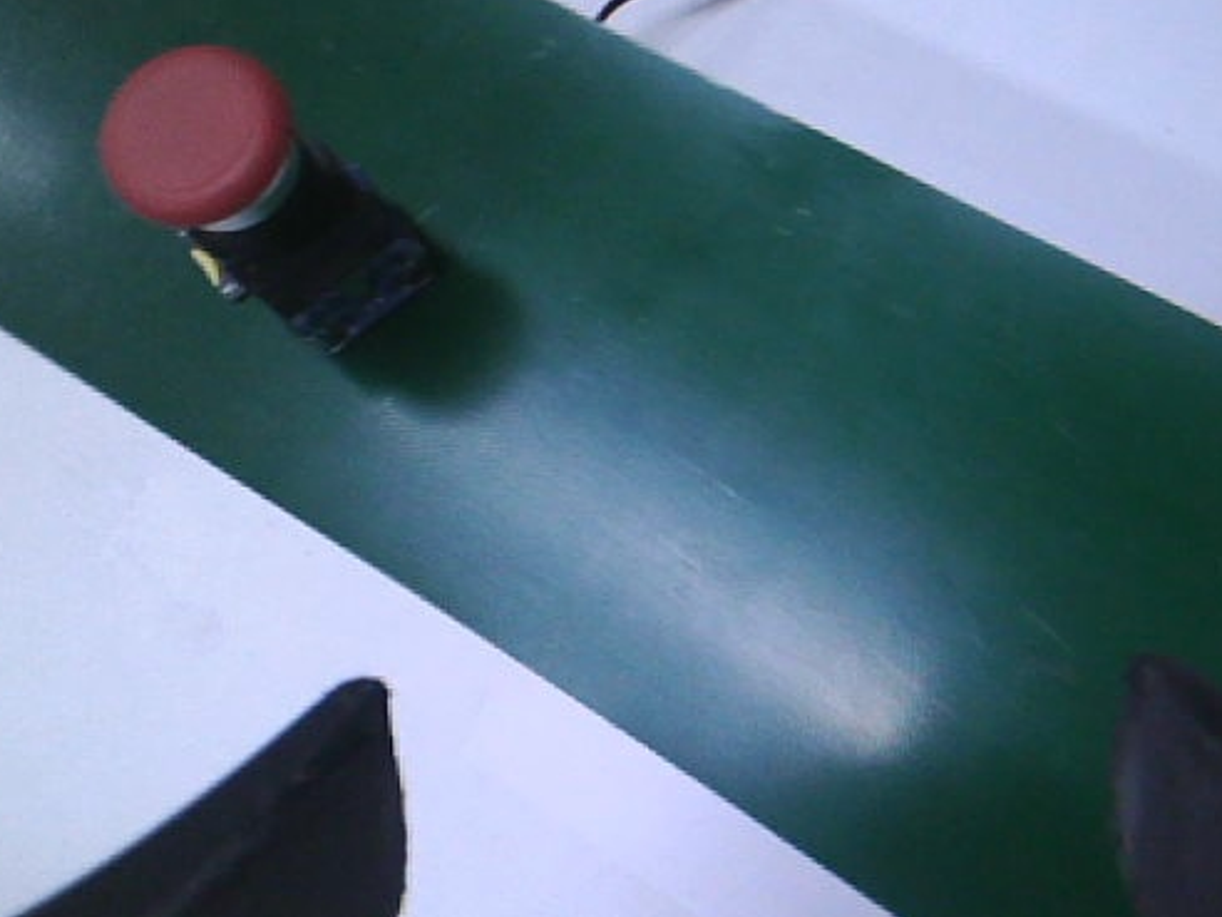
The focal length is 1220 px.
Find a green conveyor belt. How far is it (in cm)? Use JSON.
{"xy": [810, 468], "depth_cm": 28.0}
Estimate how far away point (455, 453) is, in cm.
29.0
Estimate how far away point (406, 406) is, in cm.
29.5
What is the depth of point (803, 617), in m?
0.27
